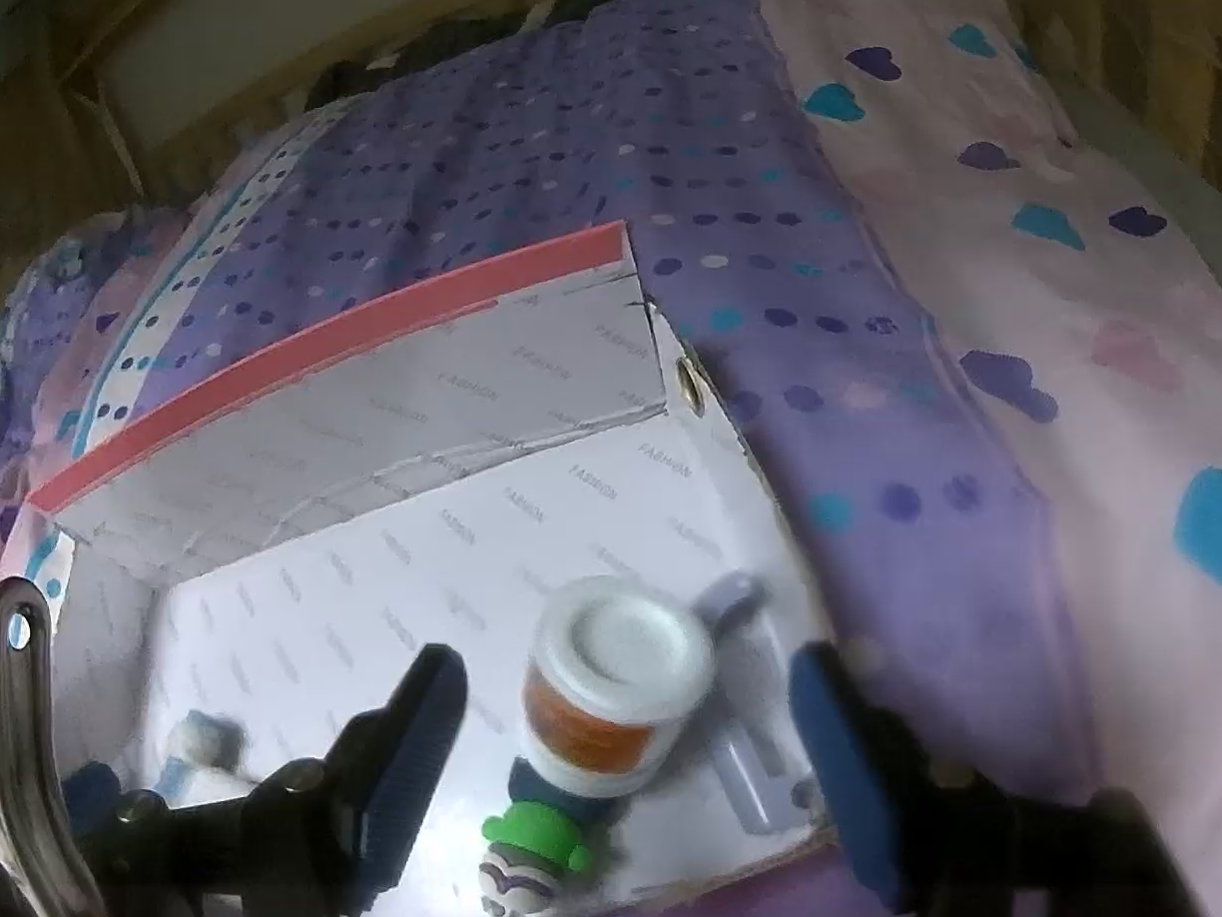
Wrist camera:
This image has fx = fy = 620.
For a two-finger grasp, how wide is the white jar near (621, 658) in inches? Answer: Just about 1.4 inches.
Of the white jar near (621, 658) and the box near (505, 429), which one is farther from the camera? Answer: The box is further.
Distance from camera: which is greater, the orange label near (582, 739) or the bedspread near (1081, 527)? Answer: The farther one is the bedspread.
